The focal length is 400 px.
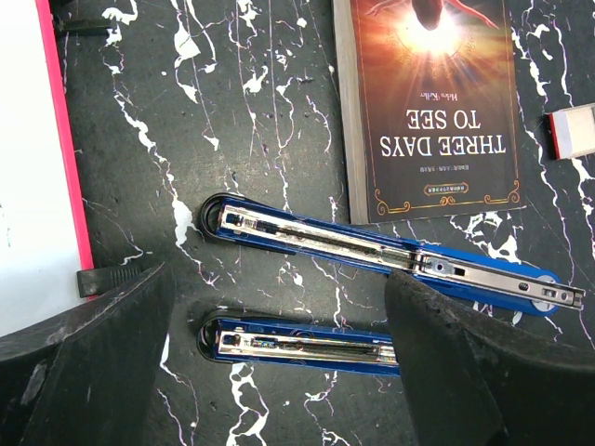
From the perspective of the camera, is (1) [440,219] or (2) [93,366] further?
(1) [440,219]

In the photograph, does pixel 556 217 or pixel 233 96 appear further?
pixel 556 217

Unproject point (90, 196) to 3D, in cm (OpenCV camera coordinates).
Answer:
(-12.1, -1.5, 23.1)

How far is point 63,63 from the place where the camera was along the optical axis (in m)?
0.227

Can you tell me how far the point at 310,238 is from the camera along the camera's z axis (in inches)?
9.52

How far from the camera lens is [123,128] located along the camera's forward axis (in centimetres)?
23.7

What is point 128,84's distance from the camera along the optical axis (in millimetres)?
238

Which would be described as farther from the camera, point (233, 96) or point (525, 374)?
point (233, 96)

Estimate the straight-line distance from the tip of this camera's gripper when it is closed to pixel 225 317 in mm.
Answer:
95

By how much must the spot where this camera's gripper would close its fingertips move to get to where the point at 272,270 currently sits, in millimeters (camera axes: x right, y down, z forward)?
(-8, 12, 114)

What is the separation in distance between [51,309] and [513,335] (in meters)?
0.183

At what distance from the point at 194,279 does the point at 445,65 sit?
0.230m

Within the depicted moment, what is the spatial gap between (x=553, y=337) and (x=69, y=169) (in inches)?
14.53

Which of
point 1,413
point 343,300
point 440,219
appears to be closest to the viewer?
point 1,413

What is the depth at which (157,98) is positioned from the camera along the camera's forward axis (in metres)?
0.243

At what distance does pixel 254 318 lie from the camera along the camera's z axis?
0.805ft

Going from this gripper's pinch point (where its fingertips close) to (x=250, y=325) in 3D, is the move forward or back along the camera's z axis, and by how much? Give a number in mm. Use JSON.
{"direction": "forward", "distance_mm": 84}

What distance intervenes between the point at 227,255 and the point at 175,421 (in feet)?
0.352

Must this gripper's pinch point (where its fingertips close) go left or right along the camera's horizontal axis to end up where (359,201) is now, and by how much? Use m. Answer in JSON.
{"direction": "right", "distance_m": 0.048}

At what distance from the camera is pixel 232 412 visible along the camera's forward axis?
254 mm

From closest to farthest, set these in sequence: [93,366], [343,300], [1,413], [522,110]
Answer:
[1,413] < [93,366] < [343,300] < [522,110]

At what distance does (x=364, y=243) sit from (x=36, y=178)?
7.14 inches

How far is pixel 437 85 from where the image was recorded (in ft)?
0.948

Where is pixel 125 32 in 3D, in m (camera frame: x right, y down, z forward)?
(-0.104, -0.115, 0.238)

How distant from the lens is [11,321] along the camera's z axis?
0.165 meters

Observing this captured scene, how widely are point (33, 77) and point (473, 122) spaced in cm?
27.8

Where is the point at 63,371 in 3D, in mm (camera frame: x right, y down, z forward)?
(-44, 28, 74)
